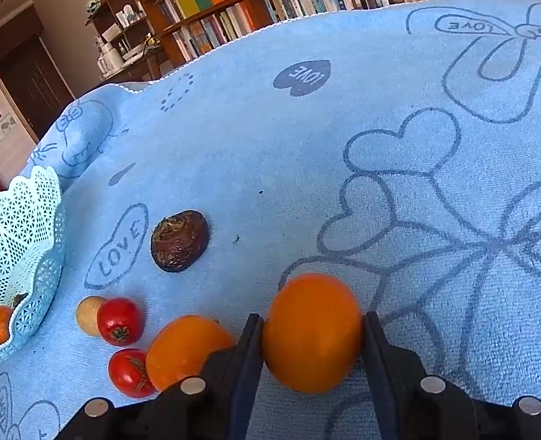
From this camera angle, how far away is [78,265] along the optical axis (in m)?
0.257

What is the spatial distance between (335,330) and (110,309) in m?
0.134

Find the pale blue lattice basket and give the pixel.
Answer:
(19, 227)

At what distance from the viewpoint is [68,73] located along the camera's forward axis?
399.1cm

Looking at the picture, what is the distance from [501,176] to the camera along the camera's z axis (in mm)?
143

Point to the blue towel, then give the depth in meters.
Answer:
[504,141], 0.156 meters

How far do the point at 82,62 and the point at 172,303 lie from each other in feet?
14.714

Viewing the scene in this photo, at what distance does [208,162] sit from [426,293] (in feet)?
0.653

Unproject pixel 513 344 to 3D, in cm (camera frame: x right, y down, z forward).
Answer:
(8.9, 4.6, 9.2)

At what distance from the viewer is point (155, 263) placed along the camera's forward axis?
0.644ft

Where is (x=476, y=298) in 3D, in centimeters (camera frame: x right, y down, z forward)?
(8.2, 3.1, 11.2)

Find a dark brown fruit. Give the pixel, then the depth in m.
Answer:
(180, 240), 0.192 m

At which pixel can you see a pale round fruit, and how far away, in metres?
[89,315], 0.180 metres

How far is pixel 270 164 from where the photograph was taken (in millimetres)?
228

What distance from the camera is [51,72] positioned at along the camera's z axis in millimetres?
4155

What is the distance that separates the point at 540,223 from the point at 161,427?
0.167 metres

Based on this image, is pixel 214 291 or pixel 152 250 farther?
pixel 152 250

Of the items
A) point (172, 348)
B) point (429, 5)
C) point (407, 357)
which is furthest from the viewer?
point (429, 5)

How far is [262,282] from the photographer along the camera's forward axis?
0.166 metres

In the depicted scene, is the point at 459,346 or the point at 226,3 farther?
the point at 226,3

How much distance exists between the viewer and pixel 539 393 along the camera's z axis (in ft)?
0.246
